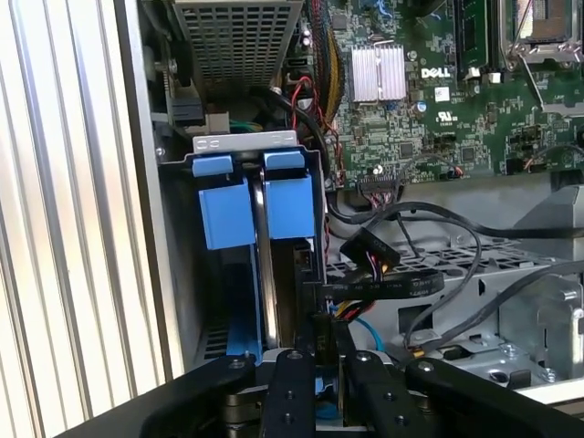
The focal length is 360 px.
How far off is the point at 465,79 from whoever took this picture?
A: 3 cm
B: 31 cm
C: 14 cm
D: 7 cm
B
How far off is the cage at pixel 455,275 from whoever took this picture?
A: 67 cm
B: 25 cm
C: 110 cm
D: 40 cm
B
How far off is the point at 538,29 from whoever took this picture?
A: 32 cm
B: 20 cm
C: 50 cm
A
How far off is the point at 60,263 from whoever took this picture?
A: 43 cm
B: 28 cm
B
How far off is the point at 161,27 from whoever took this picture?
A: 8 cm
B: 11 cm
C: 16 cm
C
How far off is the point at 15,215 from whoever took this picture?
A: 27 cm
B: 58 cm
A
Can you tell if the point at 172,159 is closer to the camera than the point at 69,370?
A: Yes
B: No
A
